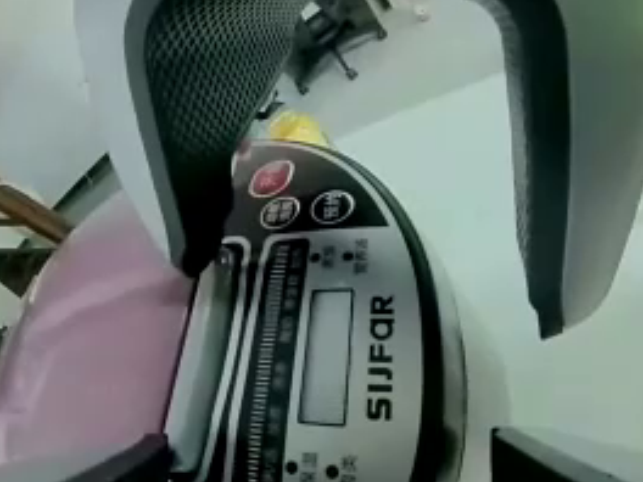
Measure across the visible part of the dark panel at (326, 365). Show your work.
True span ≈ 3.9 cm
Edge pixels: (321, 425), (333, 289)
Apparent span = sqrt((333 - 321)^2 + (425 - 289)^2) = 137 px
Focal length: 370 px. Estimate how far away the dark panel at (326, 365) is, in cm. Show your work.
Distance = focal length * true span / apparent span = 370 * 3.9 / 137 = 10.5 cm
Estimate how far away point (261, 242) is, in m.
0.131
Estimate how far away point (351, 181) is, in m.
0.137
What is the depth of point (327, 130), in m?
1.986
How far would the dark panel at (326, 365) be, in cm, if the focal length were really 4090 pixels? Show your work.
Distance = focal length * true span / apparent span = 4090 * 3.9 / 137 = 116.4 cm
